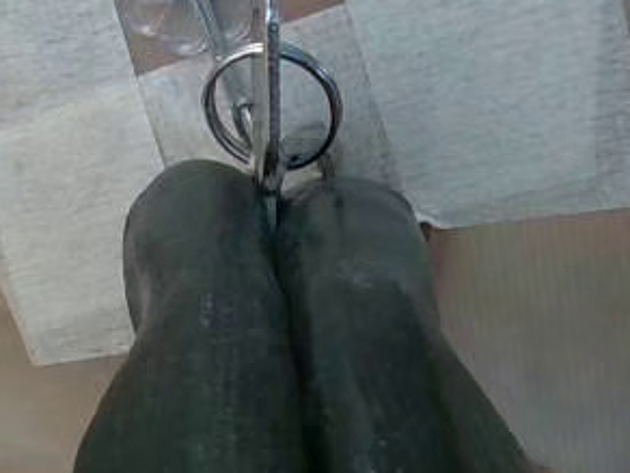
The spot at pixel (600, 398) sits 136 millimeters from the camera.
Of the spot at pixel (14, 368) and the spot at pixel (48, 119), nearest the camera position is the spot at pixel (48, 119).
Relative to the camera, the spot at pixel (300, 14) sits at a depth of 114 millimeters.
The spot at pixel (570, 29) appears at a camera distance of 114 millimeters.
